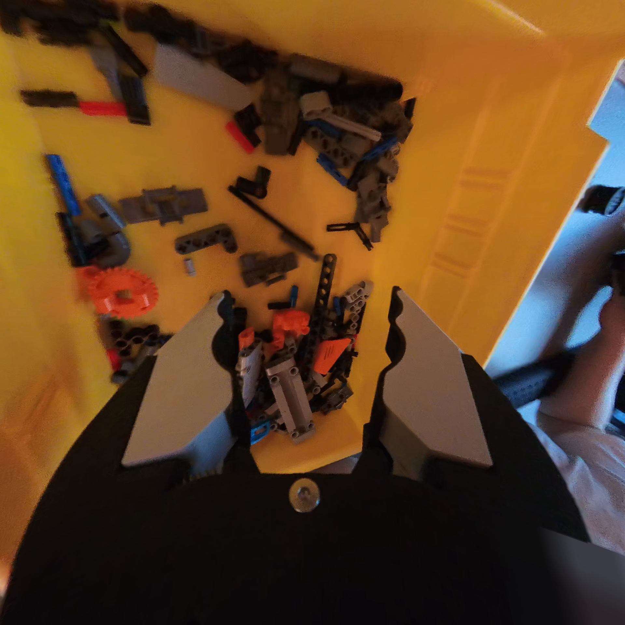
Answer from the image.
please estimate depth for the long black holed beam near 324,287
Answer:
Estimated at 19.0 cm.
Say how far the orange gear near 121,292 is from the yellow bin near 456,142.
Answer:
They're about 19.5 cm apart.
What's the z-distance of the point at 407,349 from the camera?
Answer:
Roughly 9.0 cm.
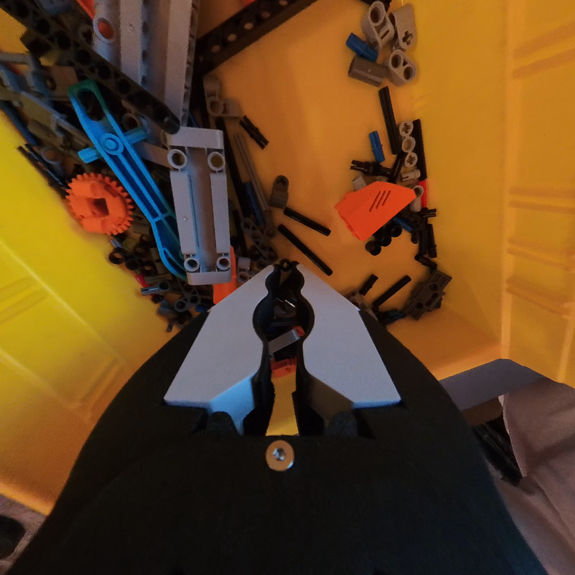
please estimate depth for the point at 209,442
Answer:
Estimated at 5.2 cm.
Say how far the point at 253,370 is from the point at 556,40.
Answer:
They're about 13.3 cm apart.
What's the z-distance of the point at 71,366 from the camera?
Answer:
Roughly 9.8 cm.
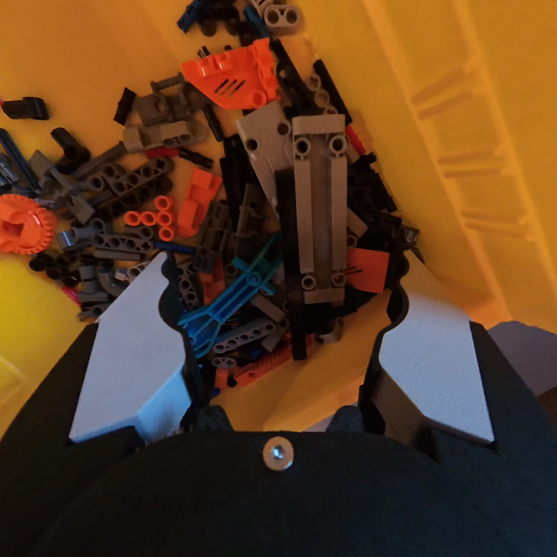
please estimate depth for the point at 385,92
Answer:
Estimated at 9.7 cm.
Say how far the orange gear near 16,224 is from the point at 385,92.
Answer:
They're about 18.3 cm apart.
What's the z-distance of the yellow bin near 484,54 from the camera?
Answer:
Roughly 6.1 cm.
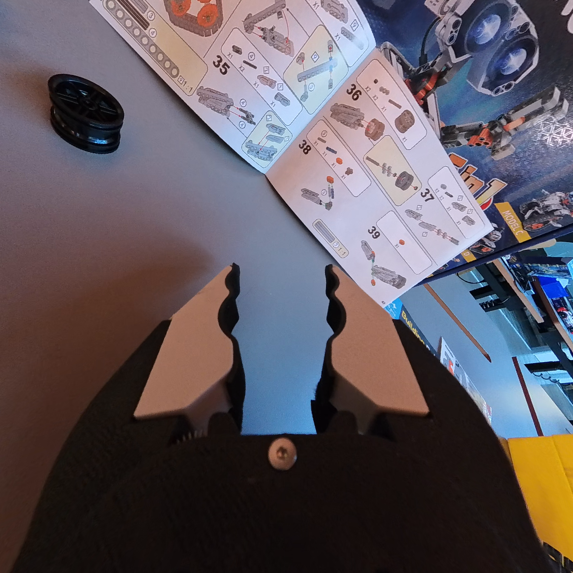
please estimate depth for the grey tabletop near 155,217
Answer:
Estimated at 14.4 cm.
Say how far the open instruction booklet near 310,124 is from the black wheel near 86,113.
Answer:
They're about 15.7 cm apart.
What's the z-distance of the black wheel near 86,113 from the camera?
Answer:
Roughly 12.3 cm.
